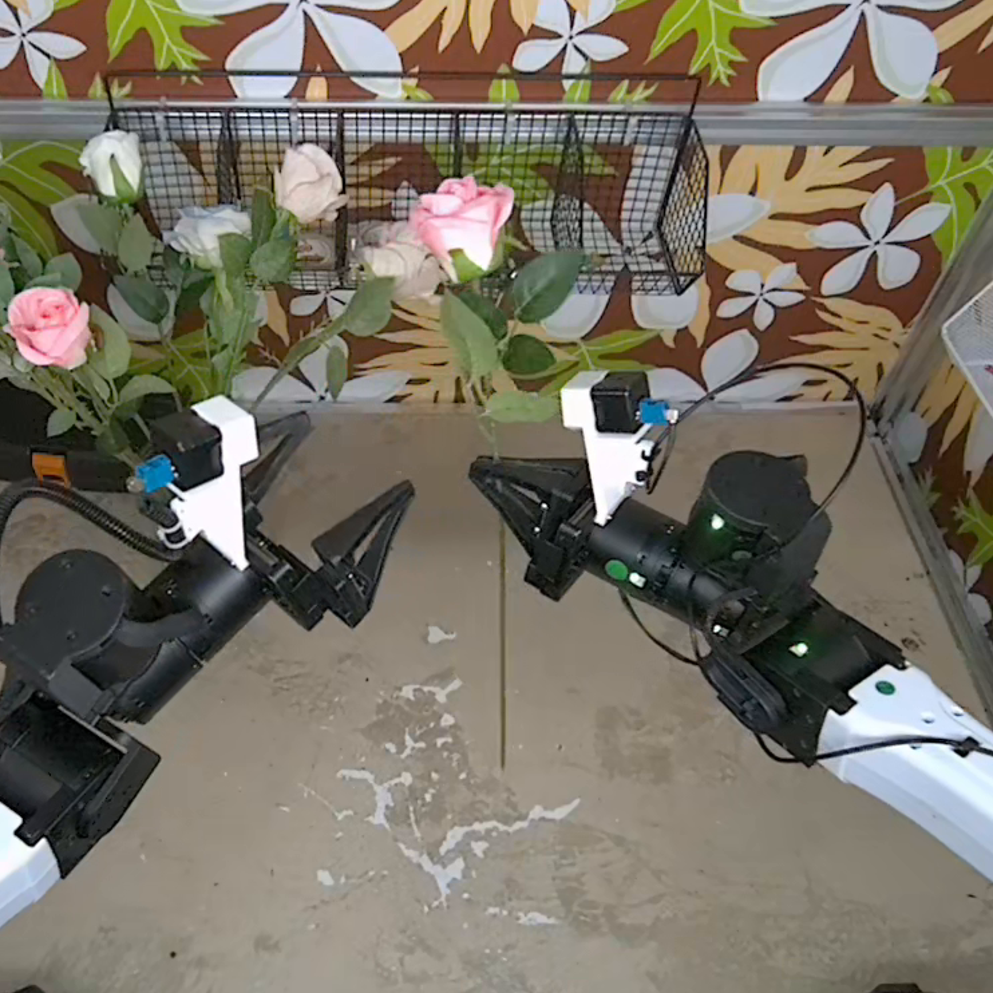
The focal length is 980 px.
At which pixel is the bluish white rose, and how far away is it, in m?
(197, 230), 0.816 m
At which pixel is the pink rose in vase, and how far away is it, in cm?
(54, 328), 64.7 cm
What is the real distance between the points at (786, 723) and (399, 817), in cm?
43.3
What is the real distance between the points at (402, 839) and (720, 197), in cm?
73.0
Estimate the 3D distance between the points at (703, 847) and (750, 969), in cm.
10.5
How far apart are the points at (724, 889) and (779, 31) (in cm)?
78.0
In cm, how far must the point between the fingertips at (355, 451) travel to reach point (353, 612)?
10.3
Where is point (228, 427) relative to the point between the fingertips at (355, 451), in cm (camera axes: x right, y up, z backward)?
-6.5, 0.7, 9.4
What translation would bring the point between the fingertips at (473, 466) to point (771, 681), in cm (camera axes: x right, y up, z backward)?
15.7, -12.9, 13.3
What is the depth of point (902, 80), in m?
0.944
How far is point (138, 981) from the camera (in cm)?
81.9
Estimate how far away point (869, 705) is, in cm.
53.1
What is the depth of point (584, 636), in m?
0.661
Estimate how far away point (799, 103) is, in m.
0.959
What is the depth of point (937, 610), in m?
1.053
